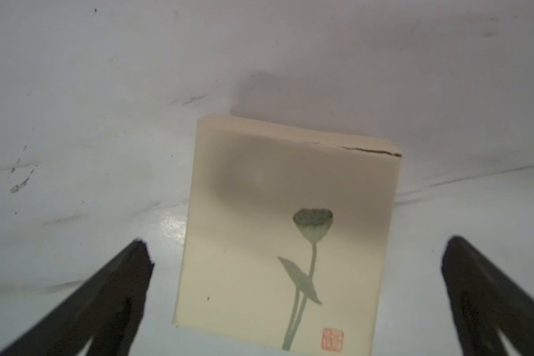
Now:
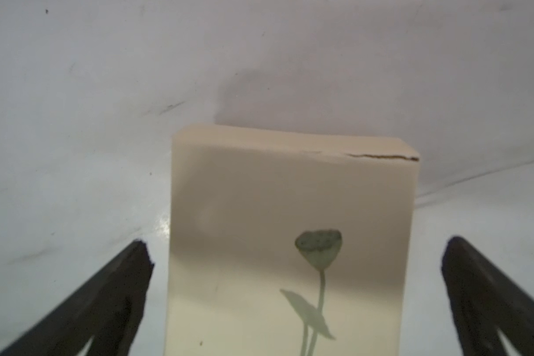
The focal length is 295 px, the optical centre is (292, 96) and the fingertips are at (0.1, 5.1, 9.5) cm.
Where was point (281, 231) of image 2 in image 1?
[282, 207]
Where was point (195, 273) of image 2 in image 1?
[207, 238]
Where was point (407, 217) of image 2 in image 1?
[388, 204]
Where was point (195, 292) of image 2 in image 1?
[206, 253]
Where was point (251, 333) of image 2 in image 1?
[252, 290]
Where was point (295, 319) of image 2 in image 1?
[289, 284]
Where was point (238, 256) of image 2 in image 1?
[246, 223]
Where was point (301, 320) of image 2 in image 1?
[294, 285]
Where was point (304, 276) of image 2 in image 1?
[299, 247]
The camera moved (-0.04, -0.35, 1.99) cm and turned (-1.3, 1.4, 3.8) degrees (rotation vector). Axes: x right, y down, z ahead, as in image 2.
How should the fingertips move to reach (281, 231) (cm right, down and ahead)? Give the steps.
Same point in image 1: (282, 207)
Lens distortion: small
With the camera's turn undone = (282, 207) rotated by (1.3, -1.4, -3.8) degrees = (282, 200)
Parallax in y = 200 - 231 = -31 px
Pixels from centre = 200 - 96 = 104 px
Depth = (focal length * move down - pixels from centre * move ahead) / parallax = (295 * (-0.35) - 104 * 1.99) / (-31) = (-103.25 - 206.96) / (-31) = -310.21 / (-31) = 10.0 cm
Right of the camera: about -0.4 cm
Down from the camera: about 4.3 cm
Offset = (right, down, depth) - fingertips = (-0.4, 4.3, 10.0) - (0.1, 5.1, 9.5) = (-0.5, -0.8, 0.5) cm
Would the fingertips close on that exact spot? maybe
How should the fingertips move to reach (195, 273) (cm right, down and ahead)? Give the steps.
Same point in image 1: (207, 238)
Lens distortion: small
With the camera's turn undone = (207, 238) rotated by (1.3, -1.4, -3.8) degrees = (209, 236)
Parallax in y = 236 - 273 = -37 px
Pixels from centre = 236 - 96 = 140 px
Depth = (focal length * move down - pixels from centre * move ahead) / parallax = (295 * (-0.35) - 140 * 1.99) / (-37) = (-103.25 - 278.6) / (-37) = -381.85 / (-37) = 10.3 cm
Right of the camera: about -3.4 cm
Down from the camera: about 5.8 cm
Offset = (right, down, depth) - fingertips = (-3.4, 5.8, 10.3) - (0.1, 5.1, 9.5) = (-3.5, 0.7, 0.8) cm
Would the fingertips close on that exact spot? maybe
